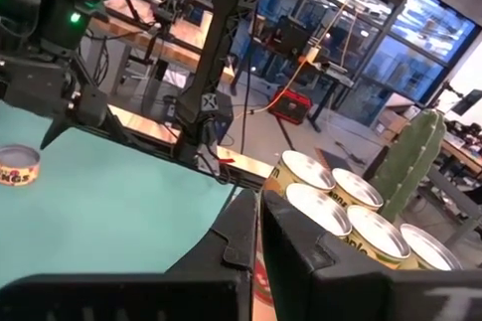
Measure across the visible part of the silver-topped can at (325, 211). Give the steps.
Actual size ≈ 6.7 cm
Edge pixels: (289, 185), (350, 230)
Size in pixels = √((350 − 289)² + (230 − 185)²) = 76 px
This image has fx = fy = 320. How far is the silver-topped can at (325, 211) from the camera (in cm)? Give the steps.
Distance = focal length × actual size / size in pixels = 320 × 6.7 / 76 = 28.2 cm
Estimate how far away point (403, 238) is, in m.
0.324
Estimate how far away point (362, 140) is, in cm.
484.7
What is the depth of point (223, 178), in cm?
73.5
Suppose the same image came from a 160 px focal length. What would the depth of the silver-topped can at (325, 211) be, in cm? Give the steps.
Distance = focal length × actual size / size in pixels = 160 × 6.7 / 76 = 14.1 cm
